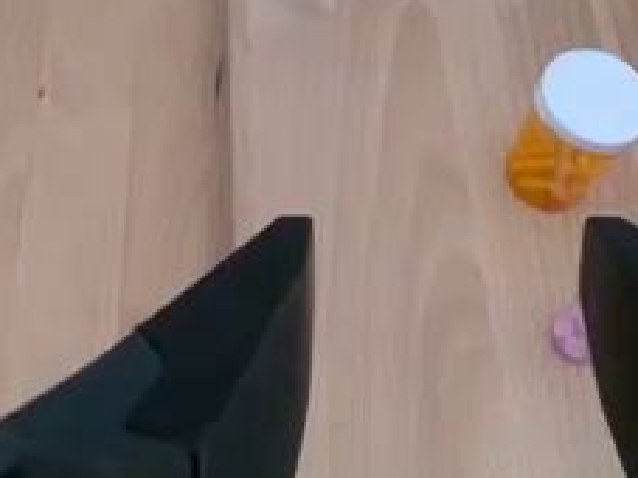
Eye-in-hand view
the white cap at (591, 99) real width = 46 millimetres
